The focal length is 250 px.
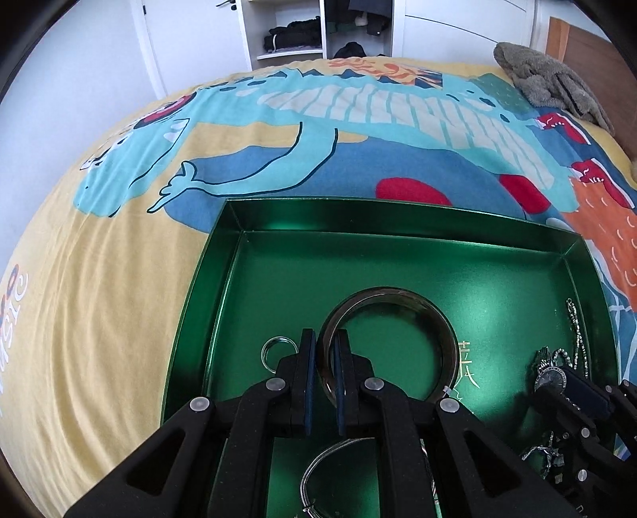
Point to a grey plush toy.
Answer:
[553,79]

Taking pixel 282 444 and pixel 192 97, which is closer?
pixel 282 444

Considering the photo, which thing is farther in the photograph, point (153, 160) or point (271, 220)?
point (153, 160)

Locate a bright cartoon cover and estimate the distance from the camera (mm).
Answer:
(118, 279), 156 mm

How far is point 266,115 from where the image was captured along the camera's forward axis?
282 millimetres

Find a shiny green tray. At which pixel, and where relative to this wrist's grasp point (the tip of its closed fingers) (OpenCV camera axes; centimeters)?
(302, 254), offset (-1.4, -4.6, 2.9)

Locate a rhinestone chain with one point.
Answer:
(575,330)

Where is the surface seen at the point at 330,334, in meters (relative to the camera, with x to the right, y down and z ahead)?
(0.003, 0.030, 0.115)

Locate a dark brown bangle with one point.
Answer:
(446,334)

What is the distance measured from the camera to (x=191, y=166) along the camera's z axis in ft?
0.747

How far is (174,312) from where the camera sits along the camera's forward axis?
0.140 meters

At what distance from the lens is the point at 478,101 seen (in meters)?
0.340

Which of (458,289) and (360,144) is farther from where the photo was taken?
(360,144)

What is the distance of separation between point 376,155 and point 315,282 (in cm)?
14.1

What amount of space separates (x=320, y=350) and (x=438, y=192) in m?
0.157

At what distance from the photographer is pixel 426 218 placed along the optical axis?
0.147 metres

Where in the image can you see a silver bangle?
[318,466]

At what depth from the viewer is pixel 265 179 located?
200 mm

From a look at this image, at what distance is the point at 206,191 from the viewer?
19.9cm

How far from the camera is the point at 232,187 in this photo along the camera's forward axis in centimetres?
19.9

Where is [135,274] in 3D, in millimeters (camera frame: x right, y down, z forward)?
(-154, 2, 158)

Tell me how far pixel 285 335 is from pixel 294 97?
1.198 feet

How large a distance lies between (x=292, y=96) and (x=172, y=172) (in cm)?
23.0
